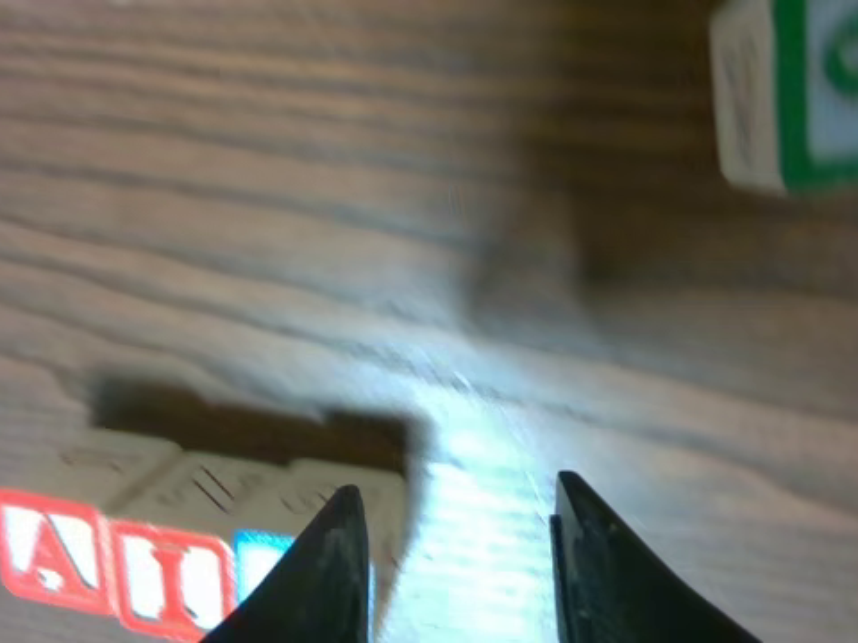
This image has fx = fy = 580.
Operator: How much farther forward along the gripper's pointing direction is the block located at <93, 472> than the fingertips? Tell me briefly.
Robot: About 3.6 cm along the axis.
Operator: does the gripper need to shift left to line up with the block located at <93, 472>
Robot: yes
